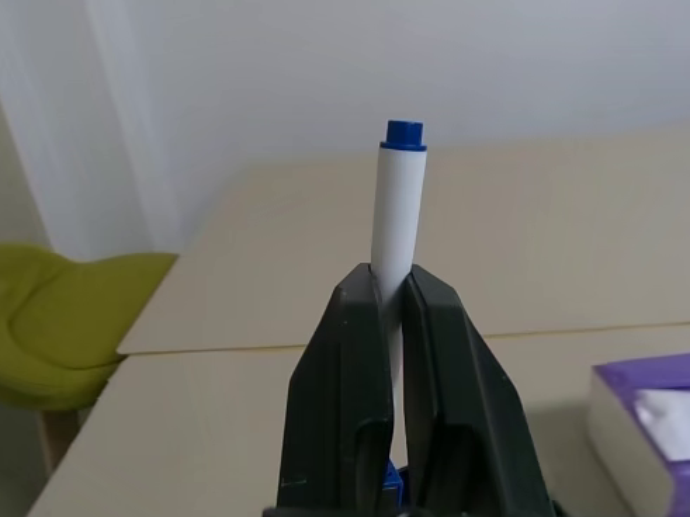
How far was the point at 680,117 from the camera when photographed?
1.02 meters

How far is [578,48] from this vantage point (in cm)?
99.0

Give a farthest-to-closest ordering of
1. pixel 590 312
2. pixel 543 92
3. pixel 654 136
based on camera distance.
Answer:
pixel 543 92 → pixel 654 136 → pixel 590 312

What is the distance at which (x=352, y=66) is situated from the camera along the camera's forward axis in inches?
41.41

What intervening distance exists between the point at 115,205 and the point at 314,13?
2.102 feet

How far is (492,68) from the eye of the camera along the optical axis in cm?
102.1

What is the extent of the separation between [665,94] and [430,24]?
1.464 ft

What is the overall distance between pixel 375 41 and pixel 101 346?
2.342ft

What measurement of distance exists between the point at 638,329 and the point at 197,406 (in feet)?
1.20

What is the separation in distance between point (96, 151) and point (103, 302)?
1.852ft

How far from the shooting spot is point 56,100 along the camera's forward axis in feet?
3.85

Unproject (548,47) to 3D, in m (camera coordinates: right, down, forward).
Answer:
(0.367, -0.382, 0.995)

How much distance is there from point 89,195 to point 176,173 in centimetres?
23.7

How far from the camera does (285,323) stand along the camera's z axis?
537 millimetres

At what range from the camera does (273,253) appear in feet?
2.21

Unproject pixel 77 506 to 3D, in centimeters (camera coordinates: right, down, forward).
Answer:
(-18.8, 17.4, 38.3)

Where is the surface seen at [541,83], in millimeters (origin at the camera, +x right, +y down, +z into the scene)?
(364, -325, 1023)

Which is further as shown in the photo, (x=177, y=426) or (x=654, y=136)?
(x=654, y=136)

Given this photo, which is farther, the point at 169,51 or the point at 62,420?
the point at 169,51

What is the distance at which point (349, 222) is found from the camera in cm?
71.7

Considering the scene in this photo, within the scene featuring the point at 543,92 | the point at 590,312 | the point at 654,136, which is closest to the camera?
the point at 590,312

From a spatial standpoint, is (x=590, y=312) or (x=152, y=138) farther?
(x=152, y=138)

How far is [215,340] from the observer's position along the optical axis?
0.53m
